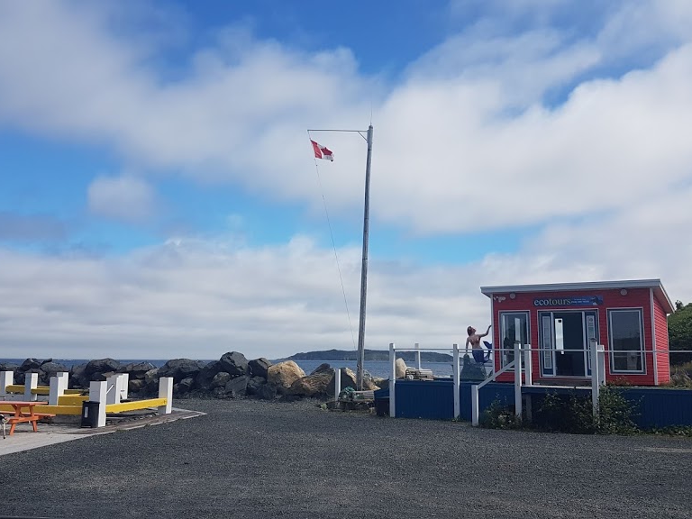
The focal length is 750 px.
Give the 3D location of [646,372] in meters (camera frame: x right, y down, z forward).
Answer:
(7.95, 2.99, 19.86)

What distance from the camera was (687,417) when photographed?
51.4ft

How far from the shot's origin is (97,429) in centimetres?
1578

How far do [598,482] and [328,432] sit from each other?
677 centimetres

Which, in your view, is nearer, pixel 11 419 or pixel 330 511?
pixel 330 511

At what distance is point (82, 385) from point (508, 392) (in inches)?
726

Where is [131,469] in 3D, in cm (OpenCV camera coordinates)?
(-297, 291, 1042)

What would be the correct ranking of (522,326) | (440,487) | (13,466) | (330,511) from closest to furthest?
(330,511) → (440,487) → (13,466) → (522,326)

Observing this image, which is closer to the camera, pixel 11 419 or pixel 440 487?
pixel 440 487

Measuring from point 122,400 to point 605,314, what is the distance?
1319cm

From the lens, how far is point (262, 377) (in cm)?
2733

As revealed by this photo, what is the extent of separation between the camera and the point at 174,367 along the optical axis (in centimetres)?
2884

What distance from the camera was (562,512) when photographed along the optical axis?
7655mm

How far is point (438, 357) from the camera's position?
22374mm

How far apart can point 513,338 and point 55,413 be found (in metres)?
12.2

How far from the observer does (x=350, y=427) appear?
16390 mm

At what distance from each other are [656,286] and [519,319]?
3.73 meters

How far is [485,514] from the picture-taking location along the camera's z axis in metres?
7.52

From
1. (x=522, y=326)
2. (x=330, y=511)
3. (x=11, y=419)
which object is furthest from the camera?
(x=522, y=326)

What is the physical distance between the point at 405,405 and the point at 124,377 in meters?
7.41

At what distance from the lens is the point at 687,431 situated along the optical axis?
15.4 m

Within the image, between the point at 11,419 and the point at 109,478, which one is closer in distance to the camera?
the point at 109,478

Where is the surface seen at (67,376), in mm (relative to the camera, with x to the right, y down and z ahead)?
(-7287, 3051, 19716)
